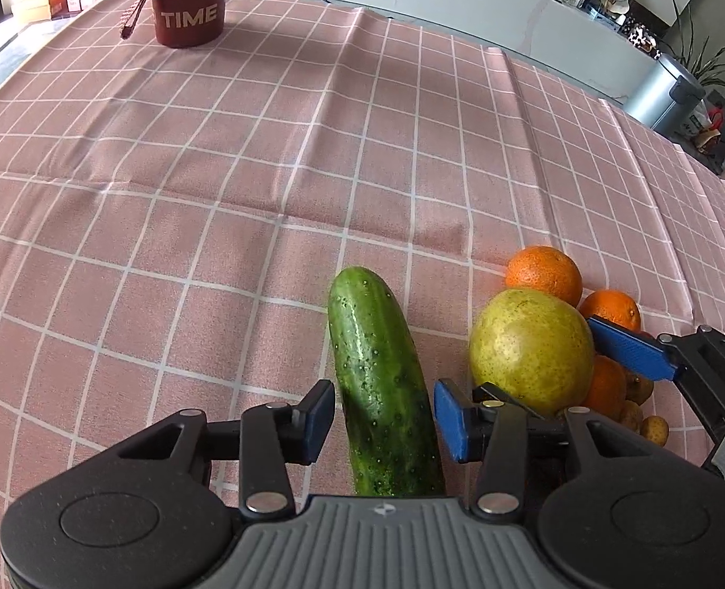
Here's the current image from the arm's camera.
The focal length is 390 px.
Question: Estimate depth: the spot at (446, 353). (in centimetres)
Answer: 20.7 centimetres.

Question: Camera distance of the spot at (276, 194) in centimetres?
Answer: 23.1 centimetres.

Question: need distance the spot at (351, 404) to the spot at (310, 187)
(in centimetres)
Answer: 14.0 centimetres.

